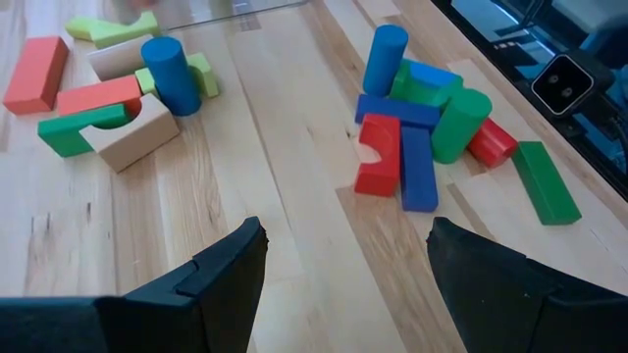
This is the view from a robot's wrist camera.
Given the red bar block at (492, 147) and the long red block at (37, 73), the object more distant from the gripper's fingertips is the long red block.
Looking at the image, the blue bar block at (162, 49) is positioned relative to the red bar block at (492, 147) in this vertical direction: up.
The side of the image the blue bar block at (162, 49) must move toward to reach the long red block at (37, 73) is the left.
